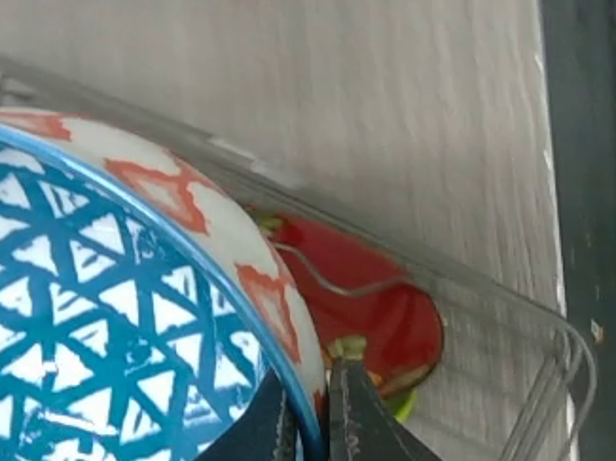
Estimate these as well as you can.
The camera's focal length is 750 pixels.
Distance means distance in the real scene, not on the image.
**Question:** Measure how far point <378, 268> and point <397, 264> are from each other.
**Answer:** approximately 2.1 cm

**Question:** Measure how far point <615, 289> and point <421, 228> are from each other.
**Answer:** approximately 9.7 cm

**Question:** Measure how far point <139, 73> and point <342, 325> are from each other.
**Answer:** approximately 21.5 cm

